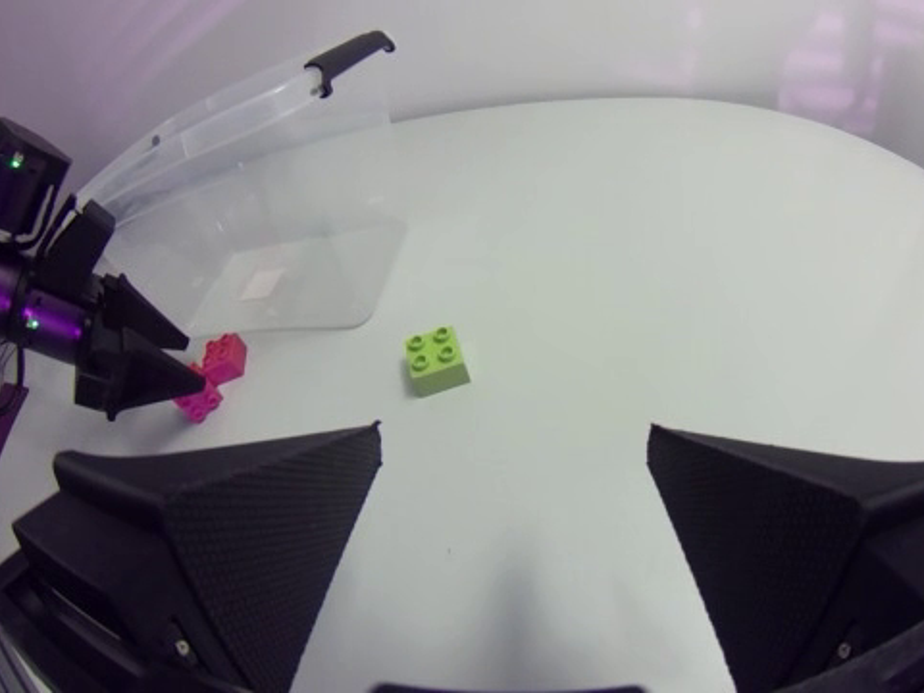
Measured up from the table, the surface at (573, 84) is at 19 mm.
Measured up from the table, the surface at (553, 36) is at 100 mm.
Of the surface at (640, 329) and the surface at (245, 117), the surface at (245, 117) is higher.
